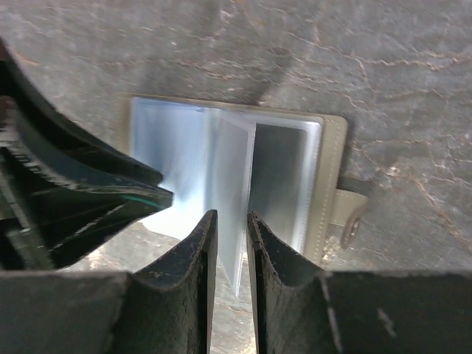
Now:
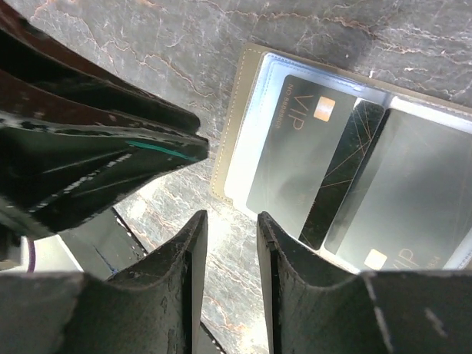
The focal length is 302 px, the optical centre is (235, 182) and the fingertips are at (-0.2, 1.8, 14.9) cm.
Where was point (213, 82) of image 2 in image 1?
[99, 121]
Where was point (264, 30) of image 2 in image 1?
[128, 74]
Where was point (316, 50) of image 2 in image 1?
[168, 84]
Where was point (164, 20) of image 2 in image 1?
[49, 76]
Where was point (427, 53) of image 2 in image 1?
[239, 77]
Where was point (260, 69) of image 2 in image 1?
[132, 106]
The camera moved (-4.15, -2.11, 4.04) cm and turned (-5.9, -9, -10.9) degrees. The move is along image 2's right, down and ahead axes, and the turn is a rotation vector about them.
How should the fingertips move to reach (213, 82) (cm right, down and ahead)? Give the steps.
In image 1: (99, 121)
Lens distortion: small
Without the rotation = (99, 121) rotated by (5.9, 9, 10.9) degrees = (166, 72)
Parallax in x = 166 - 213 = -47 px
Pixels from centre = 166 - 235 = -69 px
Depth = (focal length * move right - pixels from centre * move ahead) / parallax = (302 * (-4.15) - (-69) * 4.04) / (-47) = (-1253.3 - (-278.76)) / (-47) = -974.54 / (-47) = 20.7 cm
Right of the camera = (x - centre x) * depth / focal length = (213 - 235) * 20.7 / 302 = -1.5 cm
Down from the camera = (y - centre y) * depth / focal length = (82 - 182) * 20.7 / 302 = -6.9 cm
Offset = (right, down, depth) - fingertips = (-1.5, -6.9, 20.7) - (-0.2, 1.8, 14.9) = (-1.3, -8.7, 5.8) cm
Between the fingers? no
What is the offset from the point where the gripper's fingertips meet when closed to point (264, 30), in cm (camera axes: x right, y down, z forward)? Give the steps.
In image 1: (128, 74)
Lens distortion: small
Without the rotation = (128, 74) rotated by (5.9, 9, 10.9) degrees = (200, 28)
Parallax in x = 200 - 264 = -64 px
Pixels from centre = 200 - 235 = -35 px
Depth = (focal length * move right - pixels from centre * move ahead) / parallax = (302 * (-4.15) - (-35) * 4.04) / (-64) = (-1253.3 - (-141.4)) / (-64) = -1111.9 / (-64) = 17.4 cm
Right of the camera = (x - centre x) * depth / focal length = (264 - 235) * 17.4 / 302 = 1.7 cm
Down from the camera = (y - centre y) * depth / focal length = (30 - 182) * 17.4 / 302 = -8.8 cm
Offset = (right, down, depth) - fingertips = (1.7, -8.8, 17.4) - (-0.2, 1.8, 14.9) = (1.9, -10.6, 2.5) cm
Between the fingers? no
